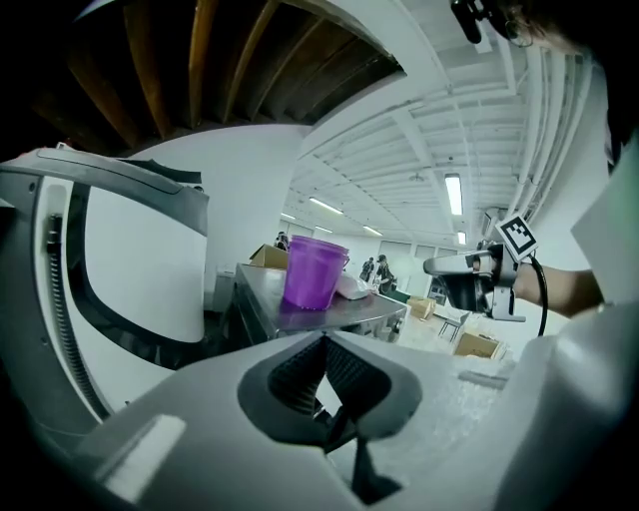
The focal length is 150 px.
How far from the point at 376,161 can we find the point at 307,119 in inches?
48.65

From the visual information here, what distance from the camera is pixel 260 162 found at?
4.616 feet

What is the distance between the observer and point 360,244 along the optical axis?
237.20 inches

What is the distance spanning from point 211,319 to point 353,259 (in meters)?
5.373

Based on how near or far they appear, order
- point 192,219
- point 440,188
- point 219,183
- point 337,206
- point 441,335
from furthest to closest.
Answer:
point 337,206
point 441,335
point 440,188
point 219,183
point 192,219

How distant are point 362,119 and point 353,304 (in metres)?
1.706

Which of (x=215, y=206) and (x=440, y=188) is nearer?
(x=215, y=206)

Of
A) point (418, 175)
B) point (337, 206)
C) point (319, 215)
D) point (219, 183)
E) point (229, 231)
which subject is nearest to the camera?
point (219, 183)

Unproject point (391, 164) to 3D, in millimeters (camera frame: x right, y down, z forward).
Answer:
(1112, -1447, 2025)

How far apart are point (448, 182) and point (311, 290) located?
2.199 metres

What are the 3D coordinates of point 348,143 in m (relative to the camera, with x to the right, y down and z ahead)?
(0.399, -1.615, 1.839)

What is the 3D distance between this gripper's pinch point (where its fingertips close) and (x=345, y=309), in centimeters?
32.4

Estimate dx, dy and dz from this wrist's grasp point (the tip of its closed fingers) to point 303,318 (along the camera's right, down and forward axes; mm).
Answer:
(-45, 76, 186)

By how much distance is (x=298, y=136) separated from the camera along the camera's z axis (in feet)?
5.247

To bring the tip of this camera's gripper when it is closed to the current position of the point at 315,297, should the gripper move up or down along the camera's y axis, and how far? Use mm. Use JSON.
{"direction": "down", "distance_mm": 49}

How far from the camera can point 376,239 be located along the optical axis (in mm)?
5865

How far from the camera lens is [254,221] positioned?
1579 mm

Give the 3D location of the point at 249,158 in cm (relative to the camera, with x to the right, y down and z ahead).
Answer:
(-74.1, -101.3, 131.0)

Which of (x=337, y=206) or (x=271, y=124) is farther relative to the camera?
(x=337, y=206)

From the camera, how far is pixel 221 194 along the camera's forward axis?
1.238 metres

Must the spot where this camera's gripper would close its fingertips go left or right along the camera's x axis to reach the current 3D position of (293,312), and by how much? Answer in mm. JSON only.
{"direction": "left", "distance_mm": 69}

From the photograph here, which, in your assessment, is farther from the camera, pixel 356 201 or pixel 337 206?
pixel 337 206

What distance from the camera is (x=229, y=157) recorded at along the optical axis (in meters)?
1.167

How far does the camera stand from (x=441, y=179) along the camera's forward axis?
71.15 inches

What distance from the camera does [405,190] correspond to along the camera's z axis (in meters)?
2.608

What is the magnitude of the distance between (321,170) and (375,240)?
398.4cm

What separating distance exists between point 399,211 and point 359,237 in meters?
2.512
